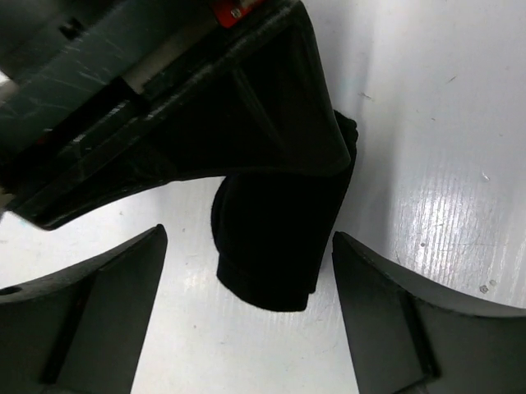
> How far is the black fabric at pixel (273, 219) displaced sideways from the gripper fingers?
1.2 cm to the right
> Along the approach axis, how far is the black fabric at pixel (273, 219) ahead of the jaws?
1.6 cm
